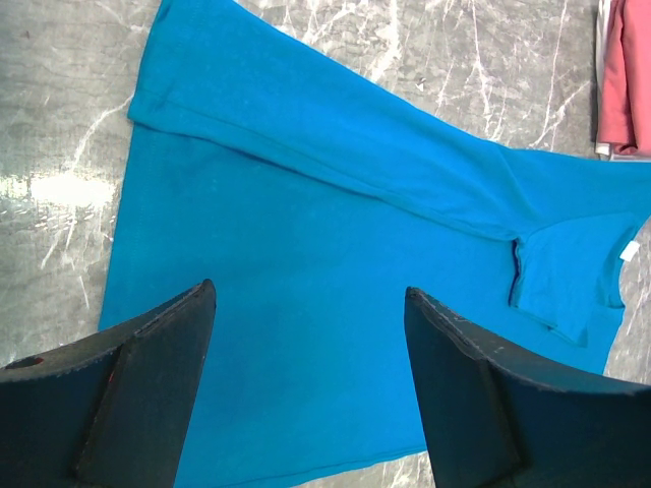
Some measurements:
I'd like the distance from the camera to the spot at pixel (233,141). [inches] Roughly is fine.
About 11 in.
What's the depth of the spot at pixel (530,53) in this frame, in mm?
About 451 mm.
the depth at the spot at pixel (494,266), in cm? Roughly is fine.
About 42 cm.
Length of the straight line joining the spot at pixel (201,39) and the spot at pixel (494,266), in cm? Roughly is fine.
About 34 cm.
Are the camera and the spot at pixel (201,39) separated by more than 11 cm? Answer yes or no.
Yes.
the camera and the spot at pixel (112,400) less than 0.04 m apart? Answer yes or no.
No.
